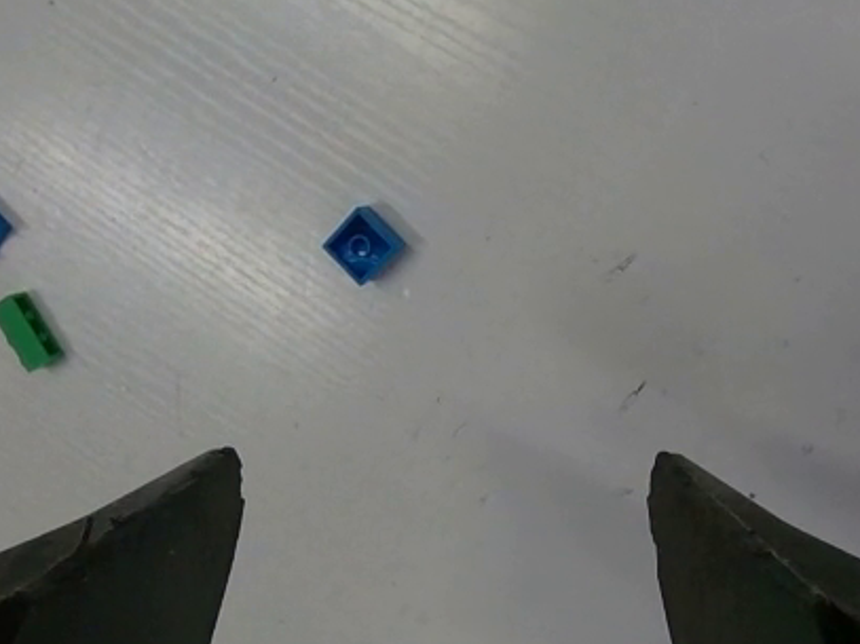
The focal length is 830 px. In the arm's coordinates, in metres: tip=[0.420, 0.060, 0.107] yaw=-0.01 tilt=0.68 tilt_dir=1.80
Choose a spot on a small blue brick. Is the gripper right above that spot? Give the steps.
Small blue brick: pixel (366, 243)
Where the gripper would land: (518, 361)
Gap right in the picture ~ -0.041 m
Gap up in the picture ~ 0.034 m
Picture right, in the arm's axes = (cos(yaw), sin(yaw)) = (cos(-0.01), sin(-0.01)) = (1.000, -0.010)
Picture up, in the arm's axes = (-sin(yaw), cos(yaw)) = (0.010, 1.000)
Move = gap right * picture right + gap up * picture up = -0.041 * (1.000, -0.010) + 0.034 * (0.010, 1.000) = (-0.041, 0.034) m
Goal = tip + move = (0.420, 0.060) + (-0.041, 0.034) = (0.379, 0.094) m
Length of the move = sqrt((-0.041)**2 + 0.034**2) = 0.053 m
Lined up (within 0.02 m)? 0.053 >= 0.02, so no
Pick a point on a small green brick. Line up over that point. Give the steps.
Small green brick: pixel (15, 313)
Where the gripper would land: (518, 361)
Gap right in the picture ~ -0.160 m
Gap up in the picture ~ 0.010 m
Picture right, in the arm's axes = (cos(yaw), sin(yaw)) = (cos(-0.01), sin(-0.01)) = (1.000, -0.010)
Picture up, in the arm's axes = (-sin(yaw), cos(yaw)) = (0.010, 1.000)
Move = gap right * picture right + gap up * picture up = -0.160 * (1.000, -0.010) + 0.010 * (0.010, 1.000) = (-0.160, 0.012) m
Goal = tip + move = (0.420, 0.060) + (-0.160, 0.012) = (0.260, 0.072) m
Length of the move = sqrt((-0.160)**2 + 0.012**2) = 0.160 m
Already lined up (within 0.02 m)? 0.160 >= 0.02, so no
